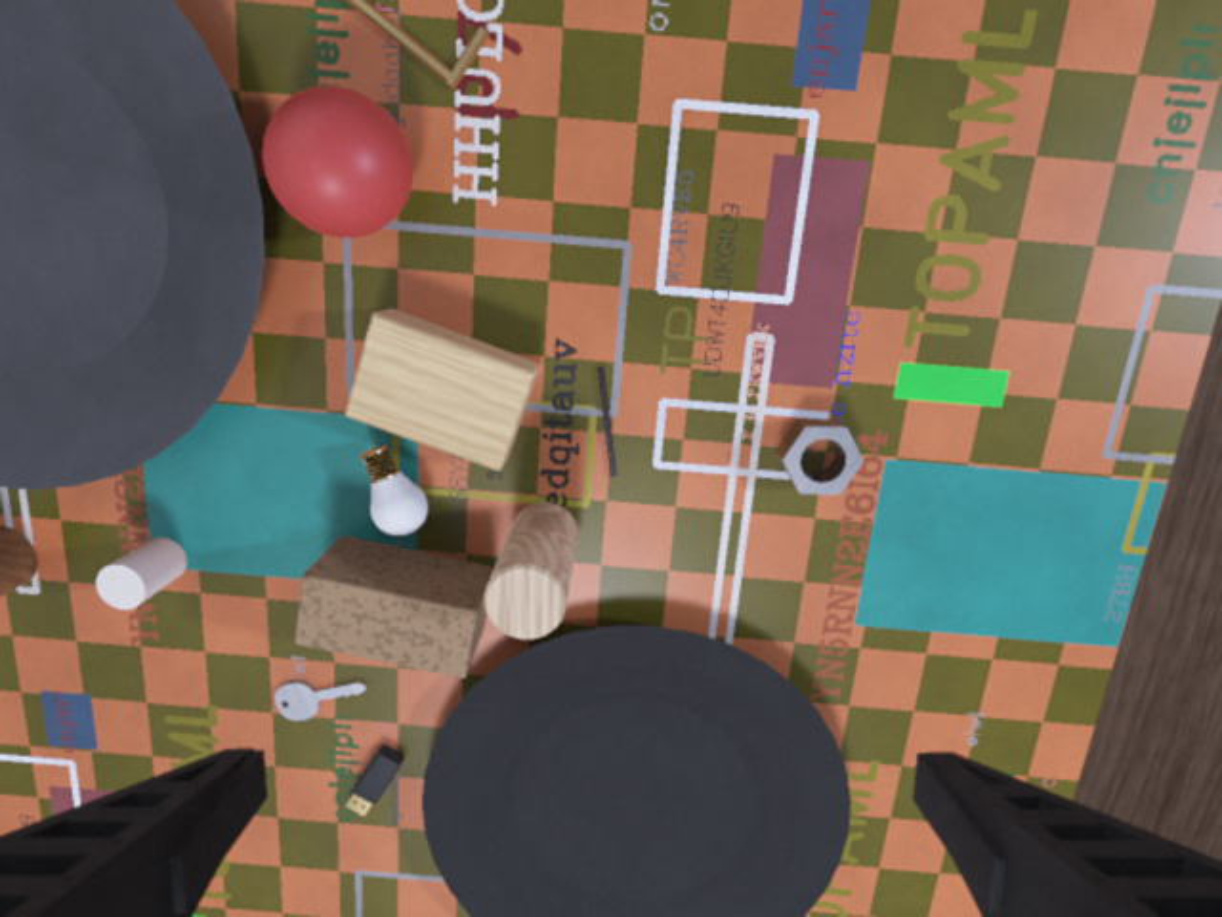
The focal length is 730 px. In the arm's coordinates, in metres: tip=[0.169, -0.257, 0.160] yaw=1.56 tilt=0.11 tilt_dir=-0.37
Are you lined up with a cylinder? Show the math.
Cylinder: at (533, 572)
Where the gripper would land: (618, 409)
Gap right in the image ~ -0.030 m
Gap up in the image ~ -0.049 m
Image right, in the arm's axes = (cos(yaw), sin(yaw)) = (cos(1.56), sin(1.56)) = (0.011, 1.000)
Image up, in the arm's axes = (-sin(yaw), cos(yaw)) = (-1.000, 0.011)
Move = gap right * image right + gap up * image up = -0.030 * (0.011, 1.000) + (-0.049) * (-1.000, 0.011) = (0.049, -0.031) m
New position = tip + move = (0.169, -0.257) + (0.049, -0.031) = (0.218, -0.288) m
Length of the move = sqrt(0.049**2 + (-0.031)**2) = 0.058 m
Lined up (within 0.02 m)? 0.058 >= 0.02, so no
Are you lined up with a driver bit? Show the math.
Driver bit: at (606, 421)
Where the gripper would land: (618, 409)
Gap right in the image ~ -0.005 m
Gap up in the image ~ -0.005 m
Image right, in the arm's axes = (cos(yaw), sin(yaw)) = (cos(1.56), sin(1.56)) = (0.011, 1.000)
Image up, in the arm's axes = (-sin(yaw), cos(yaw)) = (-1.000, 0.011)
Move = gap right * image right + gap up * image up = -0.005 * (0.011, 1.000) + (-0.005) * (-1.000, 0.011) = (0.005, -0.005) m
New position = tip + move = (0.169, -0.257) + (0.005, -0.005) = (0.174, -0.262) m
Length of the move = sqrt(0.005**2 + (-0.005)**2) = 0.007 m
Lined up (within 0.02 m)? 0.007 < 0.02, so yes
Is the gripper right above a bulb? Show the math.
Bulb: at (394, 495)
Where the gripper would land: (618, 409)
Gap right in the image ~ -0.103 m
Gap up in the image ~ -0.038 m
Image right, in the arm's axes = (cos(yaw), sin(yaw)) = (cos(1.56), sin(1.56)) = (0.011, 1.000)
Image up, in the arm's axes = (-sin(yaw), cos(yaw)) = (-1.000, 0.011)
Move = gap right * image right + gap up * image up = -0.103 * (0.011, 1.000) + (-0.038) * (-1.000, 0.011) = (0.037, -0.103) m
New position = tip + move = (0.169, -0.257) + (0.037, -0.103) = (0.206, -0.360) m
Length of the move = sqrt(0.037**2 + (-0.103)**2) = 0.109 m
Lined up (within 0.02 m)? 0.109 >= 0.02, so no
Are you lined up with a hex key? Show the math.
Hex key: at (419, 48)
Where the gripper would land: (618, 409)
Gap right in the image ~ -0.086 m
Gap up in the image ~ 0.152 m
Image right, in the arm's axes = (cos(yaw), sin(yaw)) = (cos(1.56), sin(1.56)) = (0.011, 1.000)
Image up, in the arm's axes = (-sin(yaw), cos(yaw)) = (-1.000, 0.011)
Move = gap right * image right + gap up * image up = -0.086 * (0.011, 1.000) + 0.152 * (-1.000, 0.011) = (-0.153, -0.084) m
New position = tip + move = (0.169, -0.257) + (-0.153, -0.084) = (0.016, -0.341) m
Length of the move = sqrt((-0.153)**2 + (-0.084)**2) = 0.175 m
Lined up (within 0.02 m)? 0.175 >= 0.02, so no
